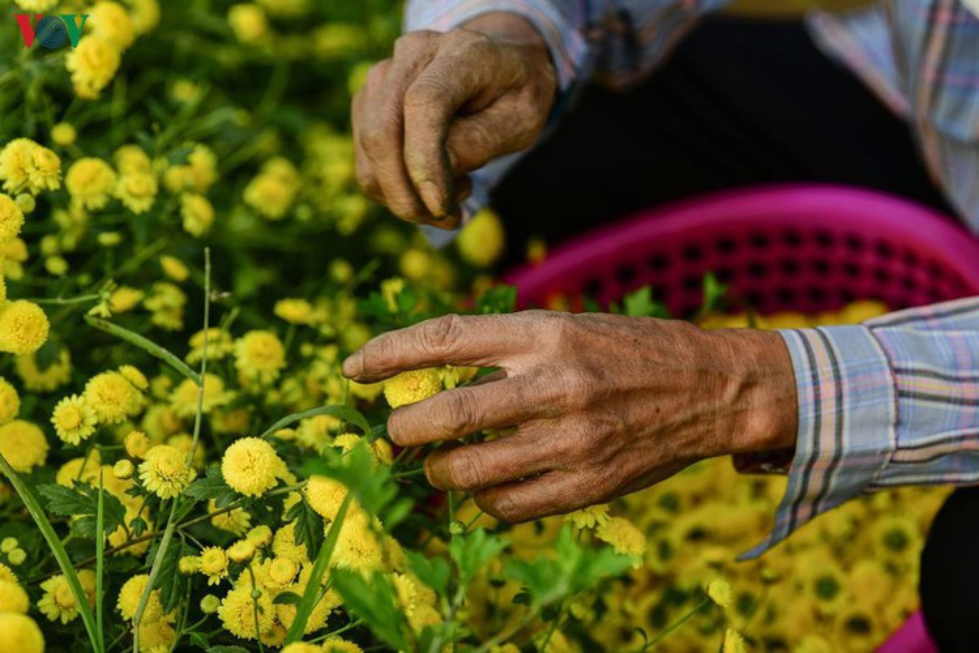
If I'm looking through this camera, how far away is the spot at pixel (593, 460)? Answer in millimetres. Answer: 608
The shirt cuff seen at (834, 423) and the spot at pixel (933, 321): distance? Answer in millimetres. Answer: 74
What depth would a depth sensor at the camera report for the shirt cuff seen at (834, 423)? Answer in millimetres. Answer: 662
quick check: the spot at pixel (546, 16) or the spot at pixel (837, 389) closer to cam? Answer: spot at pixel (837, 389)
1700 millimeters: is the spot at pixel (933, 321) farther than that from the camera? Answer: No.
